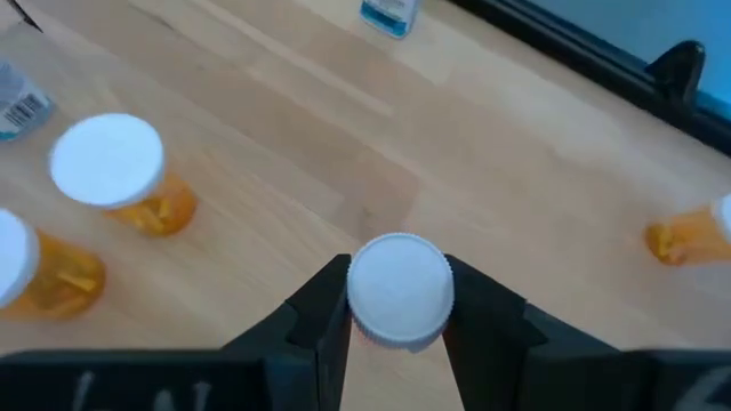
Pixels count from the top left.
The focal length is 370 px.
### Is the breadth of the white cap at column 107, row 154 smaller than 0.02 meters? True or false?
false

### what depth is the white cap at column 107, row 154 at
Report lengths in meters. Answer in a sentence.
The camera is 0.16 meters from the white cap at column 107, row 154.

